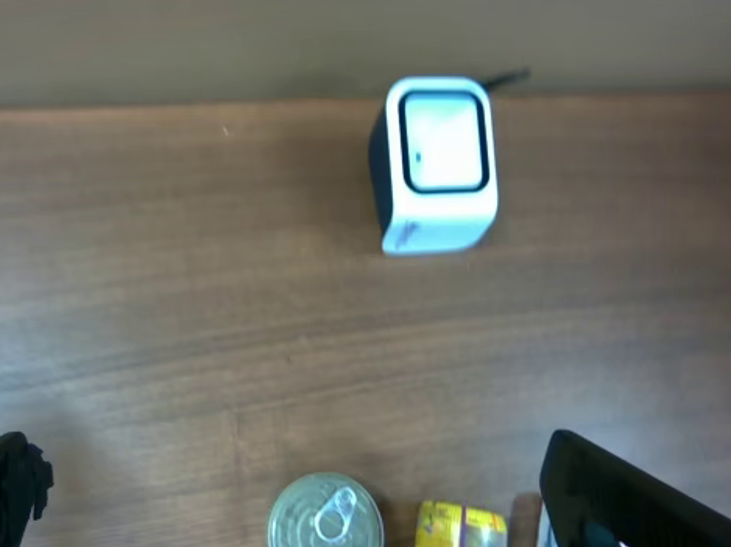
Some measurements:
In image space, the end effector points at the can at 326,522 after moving down.
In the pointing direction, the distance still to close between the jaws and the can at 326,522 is 15.4 cm.
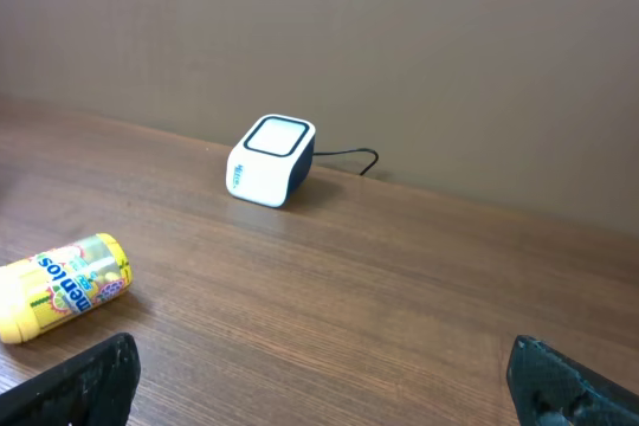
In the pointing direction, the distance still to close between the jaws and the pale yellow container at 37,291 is 15.2 cm.
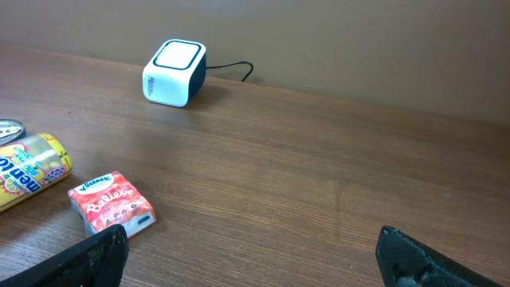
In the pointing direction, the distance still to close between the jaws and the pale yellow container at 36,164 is 15.8 cm.
